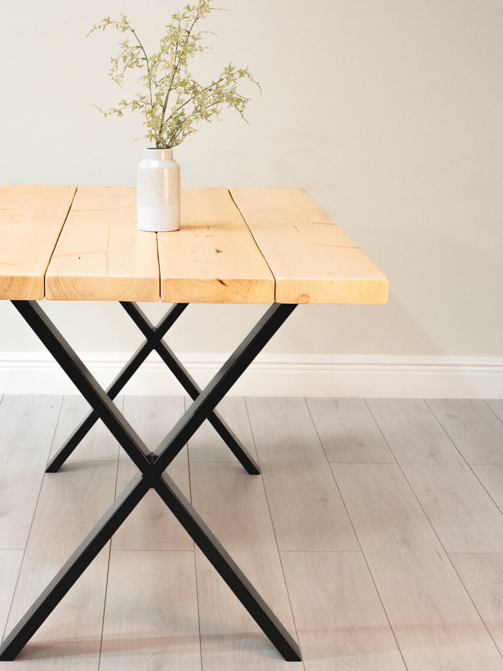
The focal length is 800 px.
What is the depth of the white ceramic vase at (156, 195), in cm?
172.8
